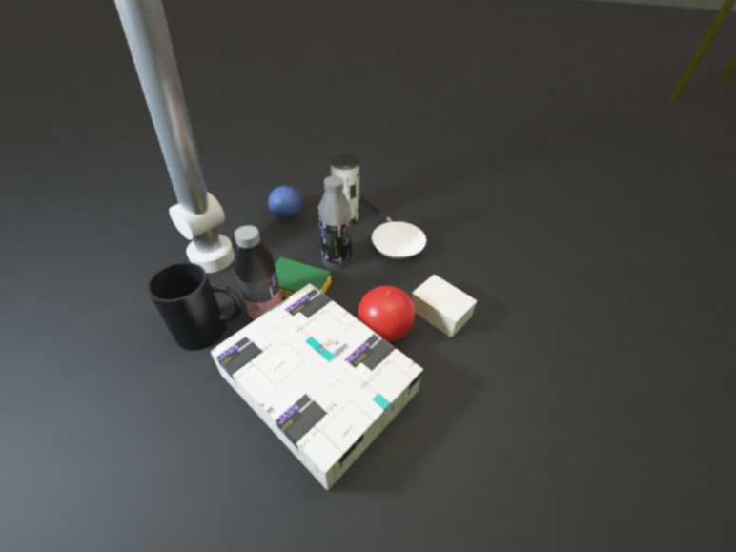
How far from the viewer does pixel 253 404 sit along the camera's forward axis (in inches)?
19.04

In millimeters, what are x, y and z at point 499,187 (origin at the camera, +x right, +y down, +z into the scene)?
(315, -213, 909)

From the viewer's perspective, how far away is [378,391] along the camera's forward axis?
46.1 centimetres

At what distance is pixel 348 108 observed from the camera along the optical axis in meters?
1.222

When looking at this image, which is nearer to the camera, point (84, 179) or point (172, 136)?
point (172, 136)

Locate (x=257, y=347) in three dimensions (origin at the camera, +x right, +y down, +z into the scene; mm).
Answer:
(-145, 94, 501)

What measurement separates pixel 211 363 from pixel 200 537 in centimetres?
21.6

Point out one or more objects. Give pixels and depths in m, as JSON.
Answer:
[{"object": "bottle", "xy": [255, 274], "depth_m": 0.516}, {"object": "block", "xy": [442, 305], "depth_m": 0.586}, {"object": "box", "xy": [318, 379], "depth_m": 0.470}]

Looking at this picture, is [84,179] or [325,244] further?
[84,179]

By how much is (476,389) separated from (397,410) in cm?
12.2

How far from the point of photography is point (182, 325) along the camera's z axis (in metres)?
0.522

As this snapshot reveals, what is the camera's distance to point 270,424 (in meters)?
0.473

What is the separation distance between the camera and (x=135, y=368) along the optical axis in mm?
542

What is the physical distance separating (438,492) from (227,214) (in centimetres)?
64.7

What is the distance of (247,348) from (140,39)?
371 mm

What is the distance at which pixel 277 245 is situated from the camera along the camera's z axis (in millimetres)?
737

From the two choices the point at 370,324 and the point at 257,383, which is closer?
the point at 257,383

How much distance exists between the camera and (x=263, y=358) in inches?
19.26
